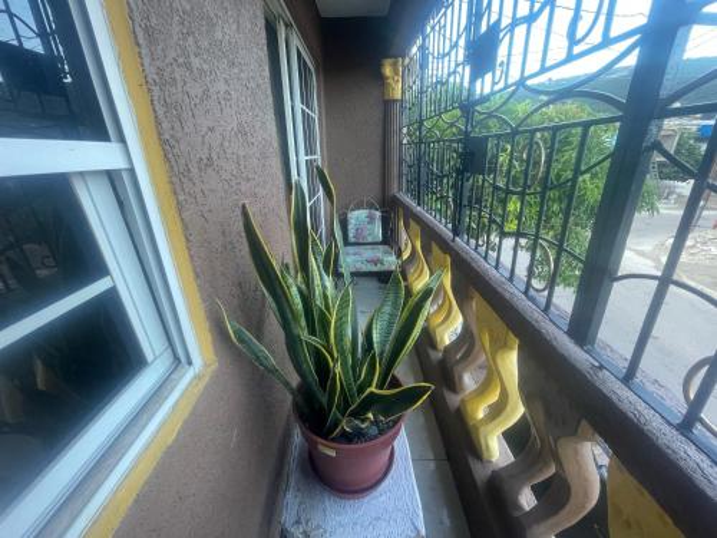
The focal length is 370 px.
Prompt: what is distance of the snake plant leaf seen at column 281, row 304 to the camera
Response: About 92.0 centimeters

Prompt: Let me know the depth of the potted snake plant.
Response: About 98.6 centimeters

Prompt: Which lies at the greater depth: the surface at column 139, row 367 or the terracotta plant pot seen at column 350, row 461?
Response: The terracotta plant pot seen at column 350, row 461

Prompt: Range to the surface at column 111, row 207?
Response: About 60.2 centimeters

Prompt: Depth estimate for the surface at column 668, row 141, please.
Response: About 67.8 centimeters

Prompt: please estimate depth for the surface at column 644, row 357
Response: About 71.9 centimeters

